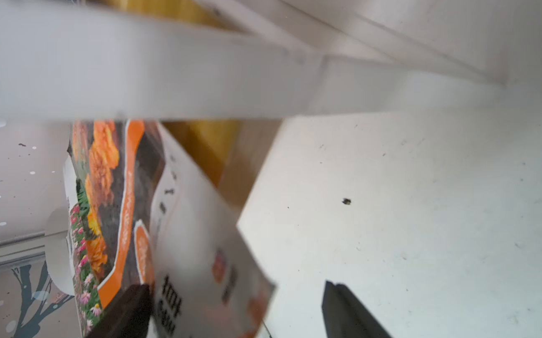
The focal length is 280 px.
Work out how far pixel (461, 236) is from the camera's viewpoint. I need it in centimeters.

About 17.9 centimeters.

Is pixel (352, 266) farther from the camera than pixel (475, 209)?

Yep.

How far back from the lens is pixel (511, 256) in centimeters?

About 16.6 centimeters.

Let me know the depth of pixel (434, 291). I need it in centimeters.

About 19.3 centimeters.

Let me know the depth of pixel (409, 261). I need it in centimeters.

About 20.1 centimeters.

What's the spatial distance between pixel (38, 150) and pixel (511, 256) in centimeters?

About 63.9 centimeters.

